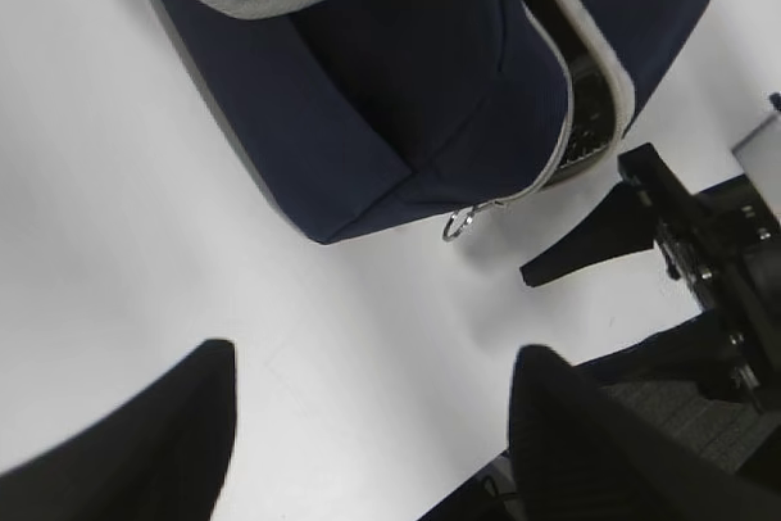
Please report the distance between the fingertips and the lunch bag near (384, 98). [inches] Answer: 6.0
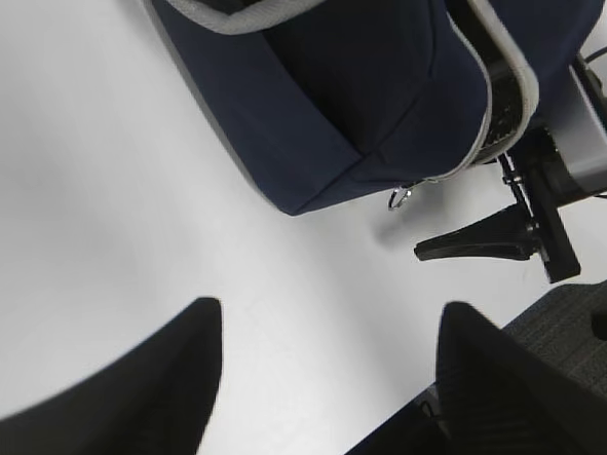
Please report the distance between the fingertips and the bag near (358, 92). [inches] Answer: 5.6
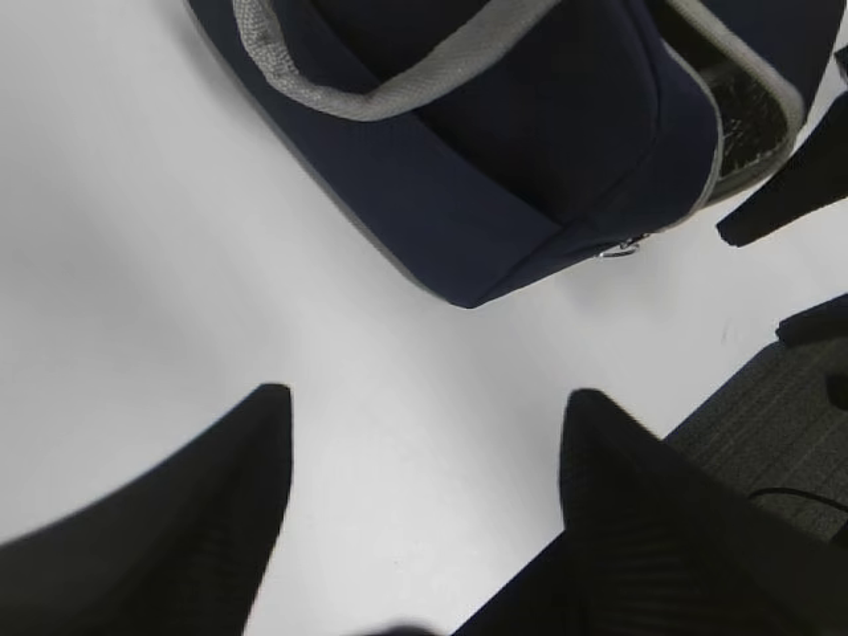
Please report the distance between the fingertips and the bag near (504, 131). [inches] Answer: 5.2
